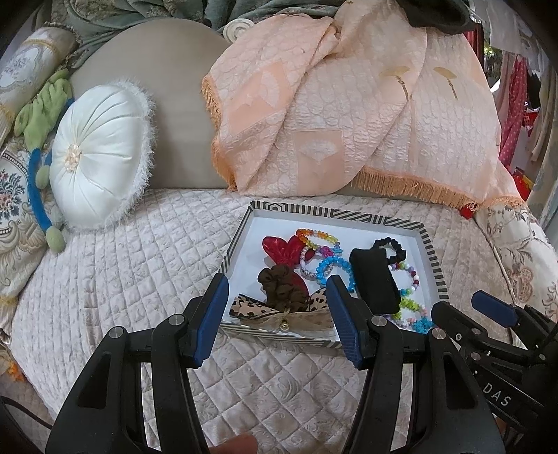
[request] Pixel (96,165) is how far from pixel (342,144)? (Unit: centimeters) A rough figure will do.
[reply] 52 cm
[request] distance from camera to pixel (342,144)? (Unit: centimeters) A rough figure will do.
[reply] 38 cm
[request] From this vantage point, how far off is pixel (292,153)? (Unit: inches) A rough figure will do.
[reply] 17 in
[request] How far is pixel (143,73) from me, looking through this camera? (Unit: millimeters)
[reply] 348 mm
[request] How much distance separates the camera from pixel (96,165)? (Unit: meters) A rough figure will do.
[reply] 0.33 m
